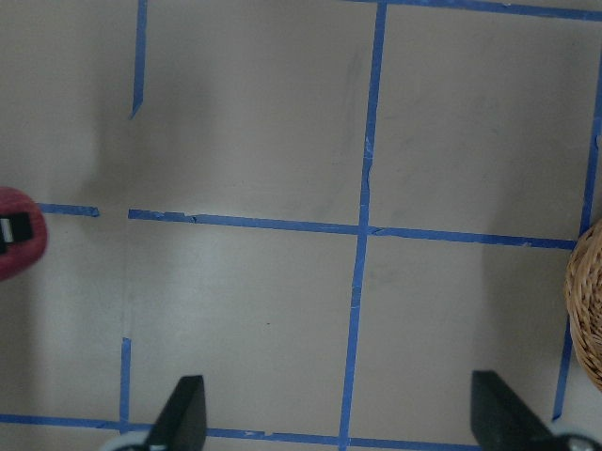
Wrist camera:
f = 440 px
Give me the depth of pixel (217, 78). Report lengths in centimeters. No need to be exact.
45 centimeters.
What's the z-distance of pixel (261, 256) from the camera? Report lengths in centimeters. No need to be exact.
47 centimeters.
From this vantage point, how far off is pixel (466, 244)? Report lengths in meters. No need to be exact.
0.47 meters.
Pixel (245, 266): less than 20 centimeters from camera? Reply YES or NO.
NO.
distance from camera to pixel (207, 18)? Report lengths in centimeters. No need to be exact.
44 centimeters.
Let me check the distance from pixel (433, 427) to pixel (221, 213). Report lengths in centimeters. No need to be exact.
33 centimeters.
